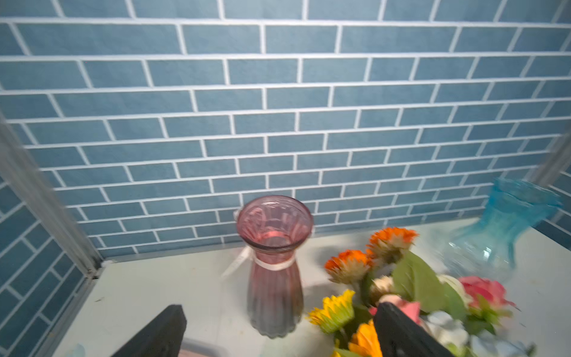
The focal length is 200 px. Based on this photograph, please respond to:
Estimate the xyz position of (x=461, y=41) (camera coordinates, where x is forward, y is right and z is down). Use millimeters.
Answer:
(393, 317, -230)

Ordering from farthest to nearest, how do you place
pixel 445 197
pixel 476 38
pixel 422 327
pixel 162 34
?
pixel 445 197 → pixel 476 38 → pixel 162 34 → pixel 422 327

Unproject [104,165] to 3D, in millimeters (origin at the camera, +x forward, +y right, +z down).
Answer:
(388, -356, -24)

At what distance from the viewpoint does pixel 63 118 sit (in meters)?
0.342

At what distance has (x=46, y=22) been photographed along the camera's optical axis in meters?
0.286

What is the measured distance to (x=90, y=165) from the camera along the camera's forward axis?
382 millimetres

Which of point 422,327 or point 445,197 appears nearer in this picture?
point 422,327

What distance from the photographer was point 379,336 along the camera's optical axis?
0.085 m

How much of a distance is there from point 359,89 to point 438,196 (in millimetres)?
385

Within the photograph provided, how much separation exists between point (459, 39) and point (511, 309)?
0.481m

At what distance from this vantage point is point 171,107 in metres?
0.363

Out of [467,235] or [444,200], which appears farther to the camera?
[444,200]

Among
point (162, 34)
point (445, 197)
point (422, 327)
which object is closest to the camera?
point (422, 327)

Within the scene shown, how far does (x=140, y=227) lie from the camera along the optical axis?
466mm

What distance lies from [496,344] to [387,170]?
12.70 inches

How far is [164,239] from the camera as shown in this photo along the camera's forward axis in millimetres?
492

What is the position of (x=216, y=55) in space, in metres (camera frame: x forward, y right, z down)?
(0.337, -0.114, -0.186)

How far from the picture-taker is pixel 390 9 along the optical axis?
350 mm

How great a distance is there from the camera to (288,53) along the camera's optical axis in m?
0.353

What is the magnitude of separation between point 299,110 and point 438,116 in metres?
0.309

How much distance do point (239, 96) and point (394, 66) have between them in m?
0.291

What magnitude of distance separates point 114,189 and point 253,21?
40.6 centimetres

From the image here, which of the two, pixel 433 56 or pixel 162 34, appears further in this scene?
pixel 433 56
